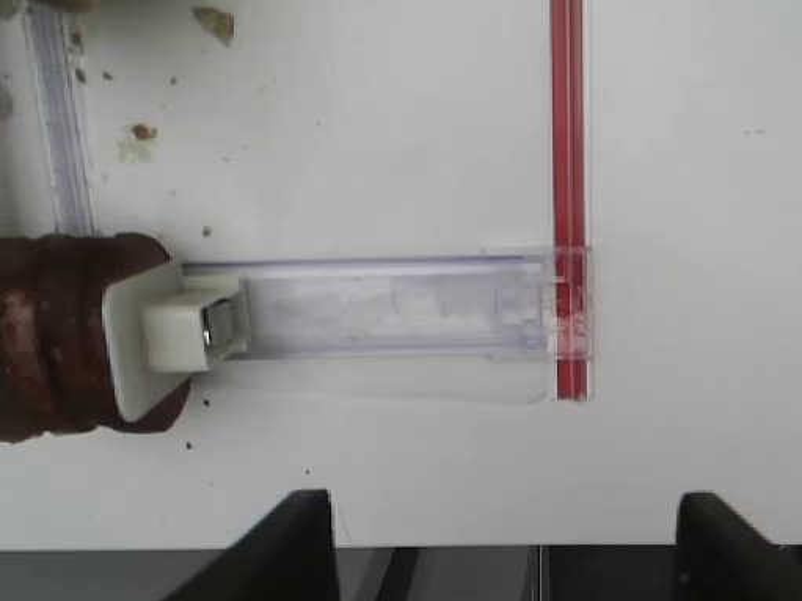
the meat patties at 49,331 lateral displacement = Left 123 mm.
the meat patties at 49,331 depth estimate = 210 mm.
